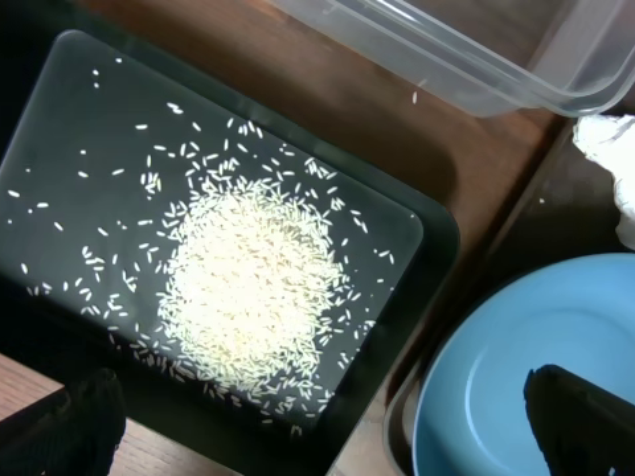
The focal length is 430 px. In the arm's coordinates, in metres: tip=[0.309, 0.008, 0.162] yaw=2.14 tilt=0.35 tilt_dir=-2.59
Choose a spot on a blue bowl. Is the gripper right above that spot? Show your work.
Blue bowl: pixel (626, 317)
Where the gripper would land: (318, 264)
Error right in the image ≈ 0.186 m
Error up in the image ≈ -0.030 m
Image right, in the arm's axes = (cos(yaw), sin(yaw)) = (cos(2.14), sin(2.14)) = (-0.539, 0.842)
Image up, in the arm's axes = (-sin(yaw), cos(yaw)) = (-0.842, -0.539)
Move = error right * image right + error up * image up = 0.186 * (-0.539, 0.842) + (-0.030) * (-0.842, -0.539) = (-0.075, 0.173) m
Target = tip + move = (0.309, 0.008) + (-0.075, 0.173) = (0.234, 0.181) m
Distance to move = sqrt((-0.075)^2 + 0.173^2) = 0.189 m
Lined up (within 0.02 m)? 0.189 >= 0.02, so no
